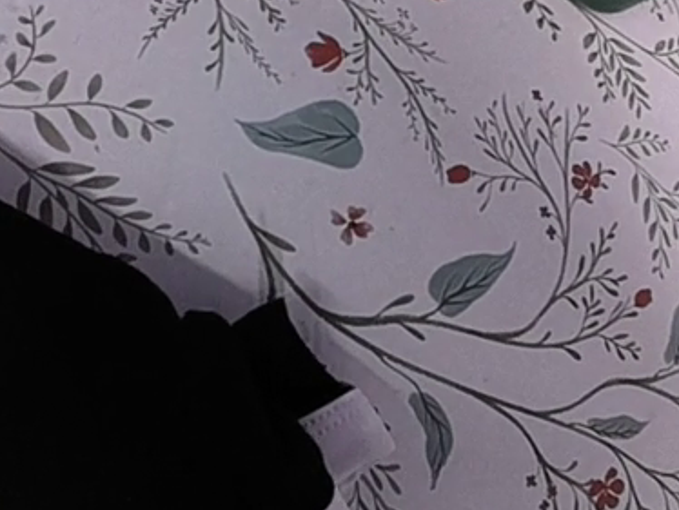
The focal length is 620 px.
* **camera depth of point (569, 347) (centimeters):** 18.5
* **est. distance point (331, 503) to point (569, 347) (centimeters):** 9.6
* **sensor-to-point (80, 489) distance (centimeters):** 12.1
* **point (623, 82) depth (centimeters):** 21.1
